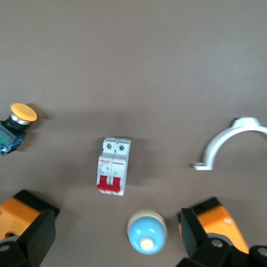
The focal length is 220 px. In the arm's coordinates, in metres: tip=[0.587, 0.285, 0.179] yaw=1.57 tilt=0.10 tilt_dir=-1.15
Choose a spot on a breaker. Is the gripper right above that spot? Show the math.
Breaker: at (114, 165)
Spot straight below the gripper: (134, 153)
Offset right in the image ≈ -0.021 m
Offset up in the image ≈ 0.000 m
Image right, in the arm's axes = (cos(yaw), sin(yaw)) = (cos(1.57), sin(1.57)) = (0.001, 1.000)
Image up, in the arm's axes = (-sin(yaw), cos(yaw)) = (-1.000, 0.001)
Move = offset right × image right + offset up × image up = -0.021 × (0.001, 1.000) + 0.000 × (-1.000, 0.001) = (0.000, -0.021) m
Goal = tip + move = (0.587, 0.285) + (0.000, -0.021) = (0.587, 0.264) m
Distance to move = √(0.000² + (-0.021)²) = 0.021 m
Lined up (within 0.02 m)? 0.021 ≥ 0.02, so no
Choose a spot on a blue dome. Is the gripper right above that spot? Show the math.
Blue dome: at (147, 231)
Spot straight below the gripper: (134, 153)
Offset right in the image ≈ 0.021 m
Offset up in the image ≈ -0.112 m
Image right, in the arm's axes = (cos(yaw), sin(yaw)) = (cos(1.57), sin(1.57)) = (0.001, 1.000)
Image up, in the arm's axes = (-sin(yaw), cos(yaw)) = (-1.000, 0.001)
Move = offset right × image right + offset up × image up = 0.021 × (0.001, 1.000) + (-0.112) × (-1.000, 0.001) = (0.112, 0.021) m
Goal = tip + move = (0.587, 0.285) + (0.112, 0.021) = (0.699, 0.306) m
Distance to move = √(0.112² + 0.021²) = 0.114 m
Lined up (within 0.02 m)? 0.114 ≥ 0.02, so no
